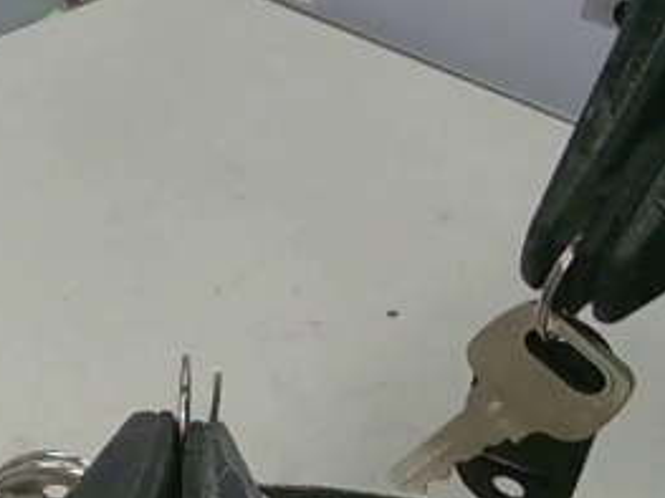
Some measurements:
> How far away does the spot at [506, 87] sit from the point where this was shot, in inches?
The camera is 37.6 in from the spot at [506, 87].
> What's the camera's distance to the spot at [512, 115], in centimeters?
Somewhere near 85.4 cm.
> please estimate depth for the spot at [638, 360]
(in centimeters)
Approximately 63.0 cm.
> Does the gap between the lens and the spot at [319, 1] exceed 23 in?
Yep
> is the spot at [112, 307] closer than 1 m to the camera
Yep
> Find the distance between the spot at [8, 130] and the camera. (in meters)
Approximately 0.740 m.
